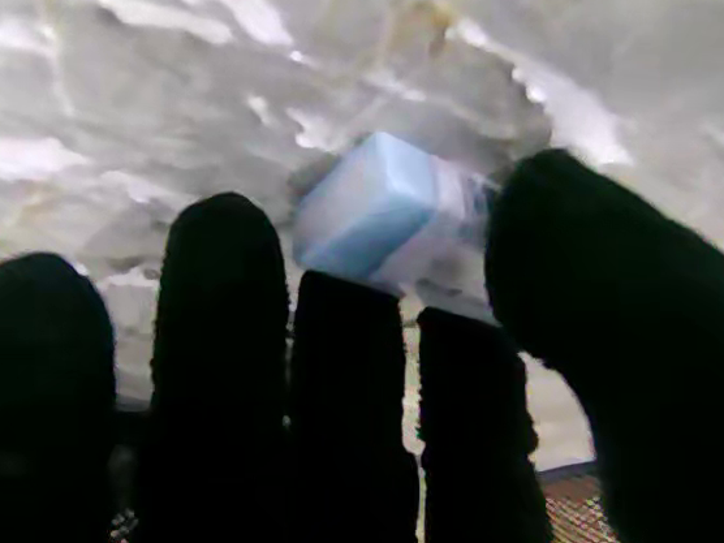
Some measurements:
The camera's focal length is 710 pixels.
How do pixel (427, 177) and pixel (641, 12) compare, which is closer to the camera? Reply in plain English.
Looks like pixel (641, 12).
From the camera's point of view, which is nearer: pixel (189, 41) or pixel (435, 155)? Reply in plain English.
That's pixel (189, 41).
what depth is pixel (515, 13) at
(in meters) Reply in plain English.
It's about 0.074 m away.
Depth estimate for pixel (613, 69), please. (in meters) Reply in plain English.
0.083 m or so.
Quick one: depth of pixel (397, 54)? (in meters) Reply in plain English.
The depth is 0.079 m.
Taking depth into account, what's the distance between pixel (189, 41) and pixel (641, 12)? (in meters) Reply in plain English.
The distance is about 0.047 m.
